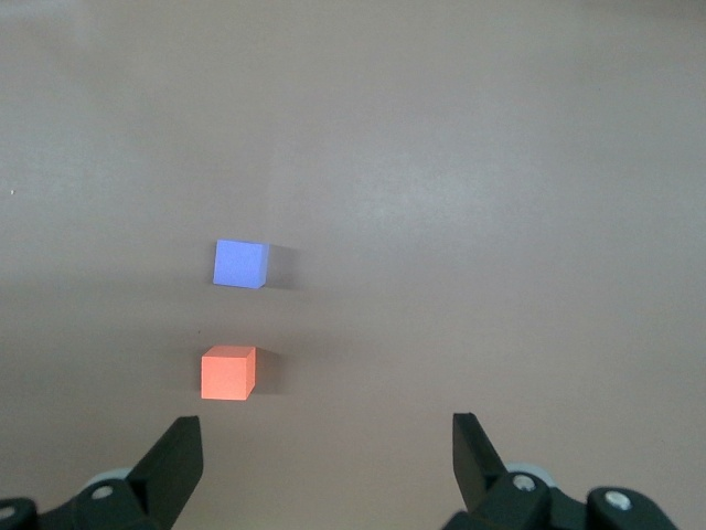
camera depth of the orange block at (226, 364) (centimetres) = 58.5
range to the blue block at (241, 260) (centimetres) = 56.3
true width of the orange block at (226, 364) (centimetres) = 7.2
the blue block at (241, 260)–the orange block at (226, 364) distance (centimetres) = 14.8
